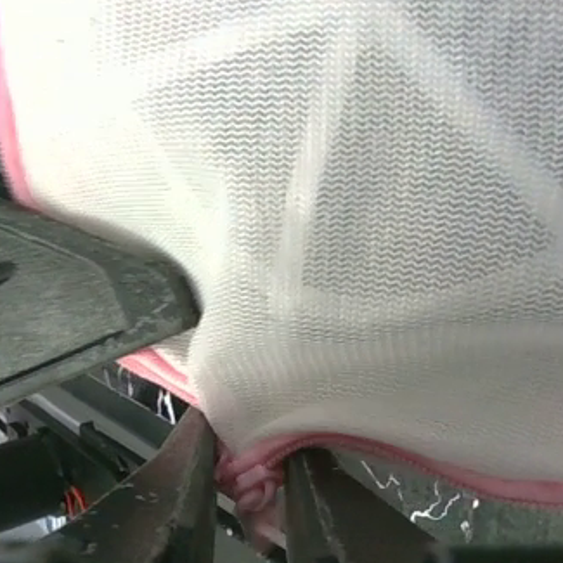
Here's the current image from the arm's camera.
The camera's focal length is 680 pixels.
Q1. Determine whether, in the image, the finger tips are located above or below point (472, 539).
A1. Above.

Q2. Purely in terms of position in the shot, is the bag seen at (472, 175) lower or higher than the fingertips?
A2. Higher.

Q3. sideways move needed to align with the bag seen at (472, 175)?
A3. 3.2 centimetres right.

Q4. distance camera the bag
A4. About 9.8 centimetres.

